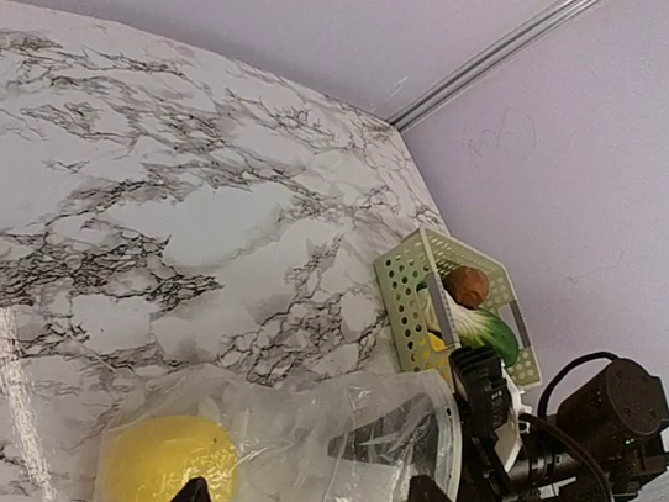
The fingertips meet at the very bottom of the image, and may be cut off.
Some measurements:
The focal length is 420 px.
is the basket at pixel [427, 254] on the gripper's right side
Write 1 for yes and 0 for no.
1

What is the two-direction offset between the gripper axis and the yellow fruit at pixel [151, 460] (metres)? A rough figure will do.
left 0.08 m / down 0.07 m

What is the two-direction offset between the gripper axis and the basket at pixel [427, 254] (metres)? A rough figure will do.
right 0.13 m / down 0.07 m

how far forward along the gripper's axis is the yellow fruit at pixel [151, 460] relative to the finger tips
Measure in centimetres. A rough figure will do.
6 cm

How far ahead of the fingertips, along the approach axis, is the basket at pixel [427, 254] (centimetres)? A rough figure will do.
35 cm

